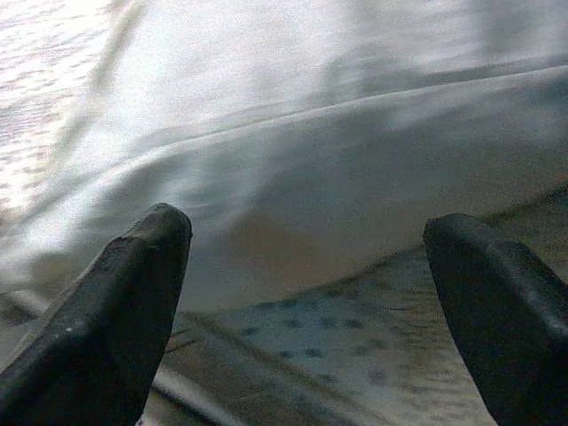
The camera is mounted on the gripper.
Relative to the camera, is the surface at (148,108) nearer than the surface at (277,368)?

yes

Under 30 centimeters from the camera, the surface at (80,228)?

yes

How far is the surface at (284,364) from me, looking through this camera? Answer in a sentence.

Measured from the camera, the surface at (284,364) is 20.5 centimeters away.

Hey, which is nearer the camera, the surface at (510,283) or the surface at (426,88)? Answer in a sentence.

Comparing the surface at (510,283) with the surface at (426,88), the nearer to the camera is the surface at (510,283).

